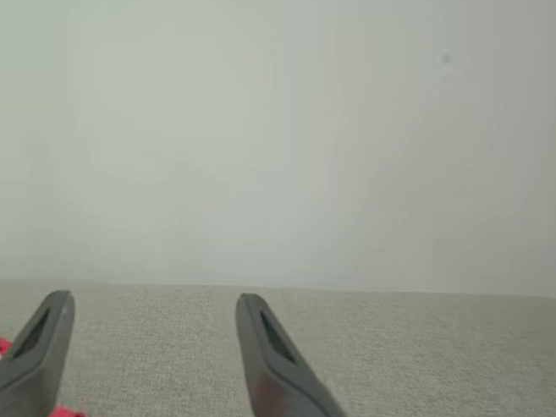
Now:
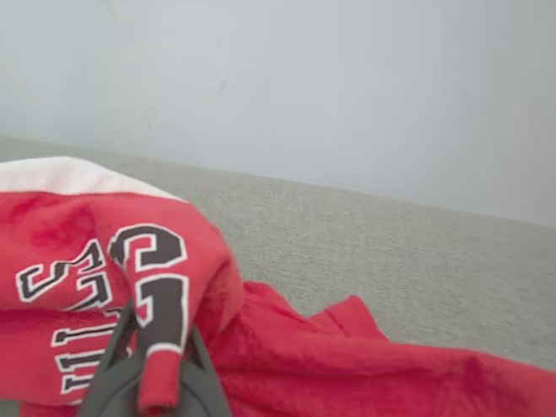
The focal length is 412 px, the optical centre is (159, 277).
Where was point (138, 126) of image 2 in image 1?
[83, 249]
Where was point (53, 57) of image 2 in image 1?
[0, 200]
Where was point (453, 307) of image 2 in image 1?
[361, 381]
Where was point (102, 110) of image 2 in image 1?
[49, 239]
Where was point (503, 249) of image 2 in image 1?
[398, 322]
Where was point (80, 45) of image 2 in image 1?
[24, 188]
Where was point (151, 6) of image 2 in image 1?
[82, 153]
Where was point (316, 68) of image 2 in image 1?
[228, 186]
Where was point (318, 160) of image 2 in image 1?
[246, 258]
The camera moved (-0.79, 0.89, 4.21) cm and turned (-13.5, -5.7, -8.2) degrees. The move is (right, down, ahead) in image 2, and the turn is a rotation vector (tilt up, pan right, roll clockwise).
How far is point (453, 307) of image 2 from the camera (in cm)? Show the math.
Same point in image 1: (361, 381)
Lens distortion: too large to triangulate
Depth ≈ 21.3 cm
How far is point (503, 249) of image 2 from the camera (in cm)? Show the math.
Same point in image 1: (398, 322)
Lens distortion: too large to triangulate
Depth ≈ 26.5 cm
